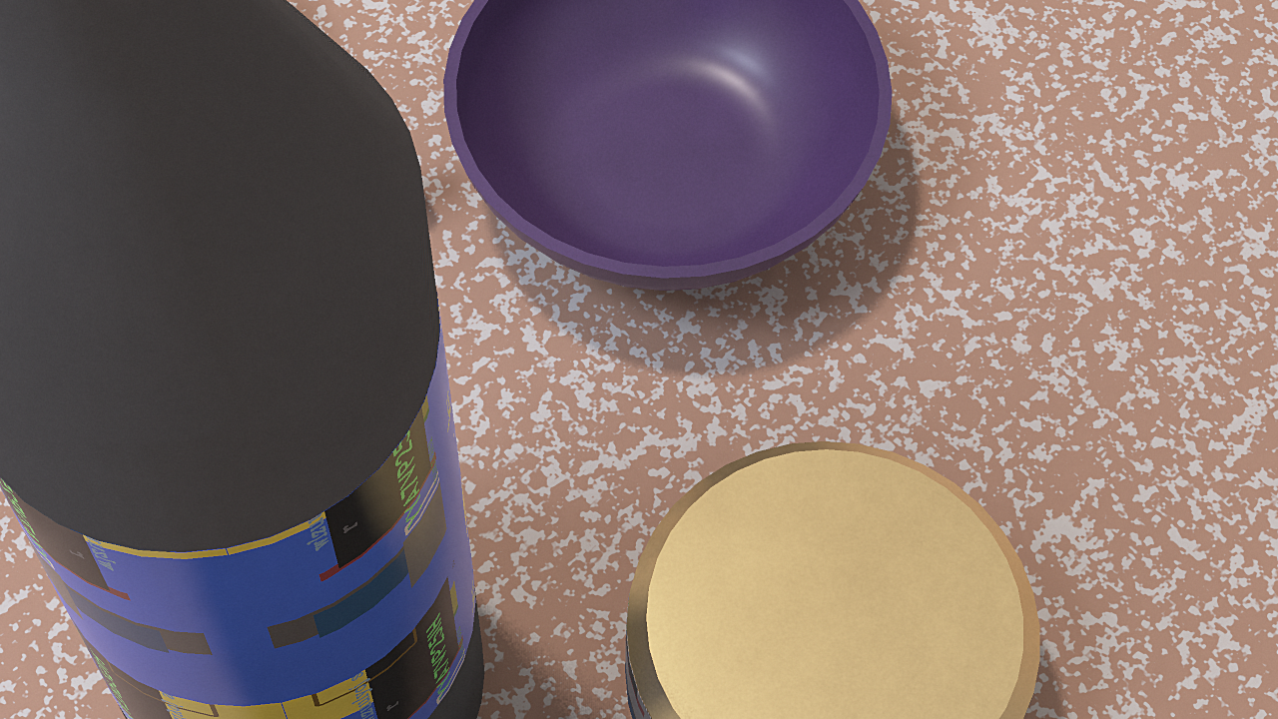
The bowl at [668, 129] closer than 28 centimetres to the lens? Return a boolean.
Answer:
False
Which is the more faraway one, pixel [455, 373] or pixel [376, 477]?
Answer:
Pixel [455, 373].
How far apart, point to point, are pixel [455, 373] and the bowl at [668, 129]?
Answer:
8.4 centimetres.
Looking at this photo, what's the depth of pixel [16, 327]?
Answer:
29.8 centimetres.
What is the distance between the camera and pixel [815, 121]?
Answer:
54.8 centimetres.
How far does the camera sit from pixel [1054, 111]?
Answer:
56.3 centimetres.
